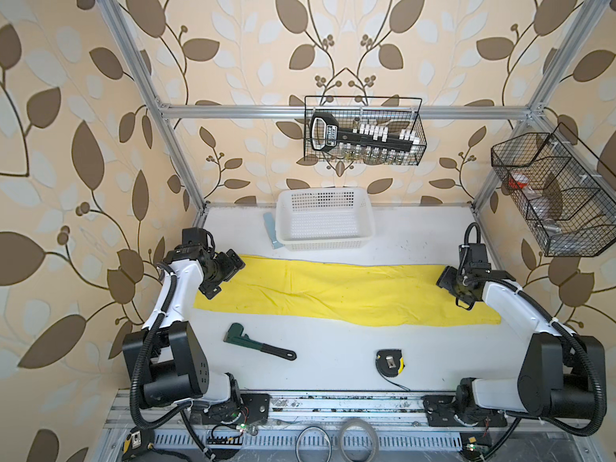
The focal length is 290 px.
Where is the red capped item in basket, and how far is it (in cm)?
(518, 180), 82.1 cm
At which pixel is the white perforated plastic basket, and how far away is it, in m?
(305, 218), 1.190 m
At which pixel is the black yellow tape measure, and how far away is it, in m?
(390, 363), 0.803 m
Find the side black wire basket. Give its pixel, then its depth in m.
(555, 182), 0.817 m
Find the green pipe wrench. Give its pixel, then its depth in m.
(236, 334), 0.867 m
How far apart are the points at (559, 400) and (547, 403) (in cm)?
2.0
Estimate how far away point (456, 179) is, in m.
1.172
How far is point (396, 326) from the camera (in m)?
0.898
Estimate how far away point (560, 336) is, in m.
0.449
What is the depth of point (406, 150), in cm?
86.8
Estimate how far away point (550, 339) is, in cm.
43.9
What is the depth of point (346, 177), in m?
1.157
